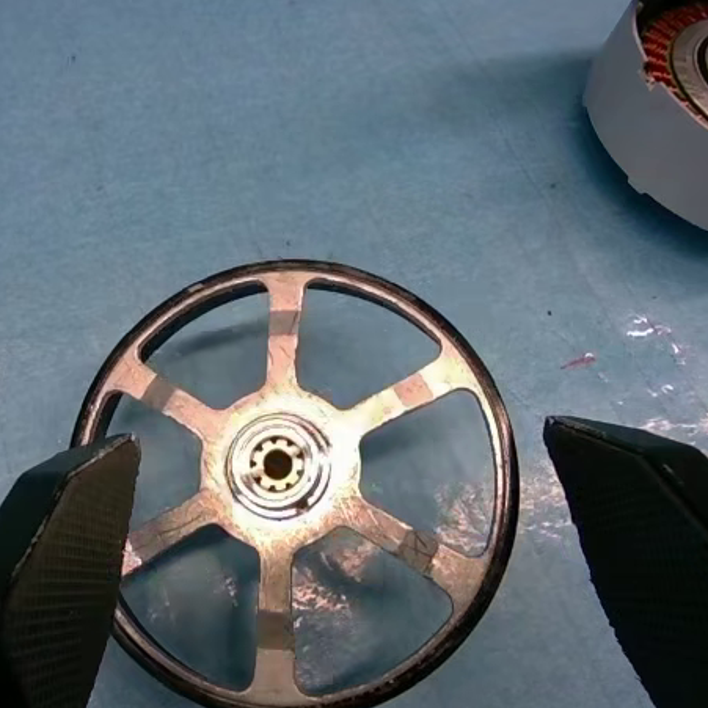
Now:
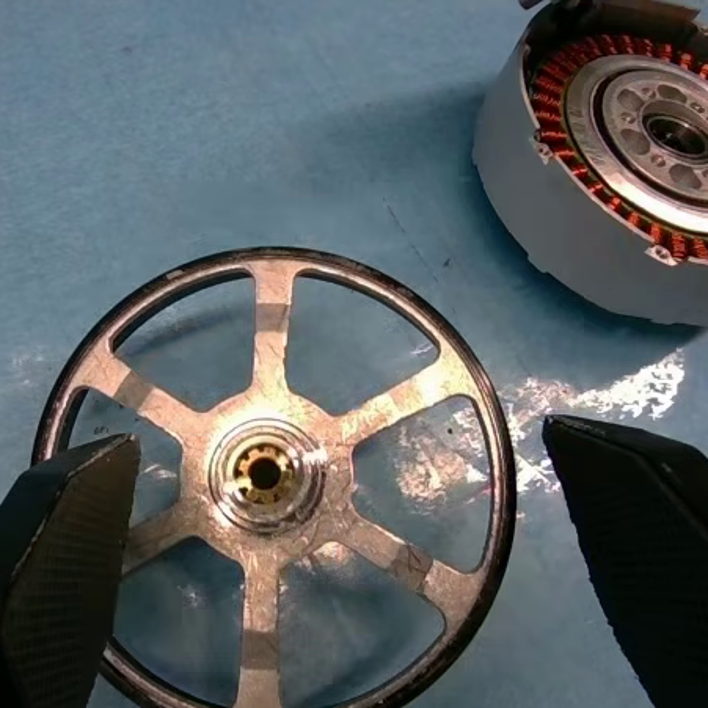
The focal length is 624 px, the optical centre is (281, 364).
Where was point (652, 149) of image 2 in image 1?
out of view
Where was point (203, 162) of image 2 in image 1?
[351, 90]
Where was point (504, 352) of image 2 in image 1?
[601, 261]
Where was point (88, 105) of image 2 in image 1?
[261, 41]
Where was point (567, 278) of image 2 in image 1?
[663, 196]
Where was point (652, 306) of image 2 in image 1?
out of view
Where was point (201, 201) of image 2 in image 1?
[349, 119]
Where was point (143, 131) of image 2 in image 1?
[304, 63]
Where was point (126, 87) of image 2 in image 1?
[291, 29]
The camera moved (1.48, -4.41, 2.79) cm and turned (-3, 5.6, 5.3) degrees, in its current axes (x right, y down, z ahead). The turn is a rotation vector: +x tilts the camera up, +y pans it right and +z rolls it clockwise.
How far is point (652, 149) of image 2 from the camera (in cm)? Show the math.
Match in image 1: out of view, so can't triangulate
Depth ≈ 14.9 cm
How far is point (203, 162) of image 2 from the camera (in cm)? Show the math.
Match in image 1: (351, 90)
Lens distortion: small
Corrected for the turn = (351, 90) rotated by (3, -5.6, -5.3) degrees = (263, 49)
Disparity in y = 49 − 162 = -113 px
Pixels from centre = 49 − 364 = -315 px
Depth = (focal length × move down − pixels from centre × move ahead) / disparity = (624 × (-4.41) − (-315) × 2.79) / (-113) = (-2751.84 − (-878.85)) / (-113) = -1872.99 / (-113) = 16.6 cm
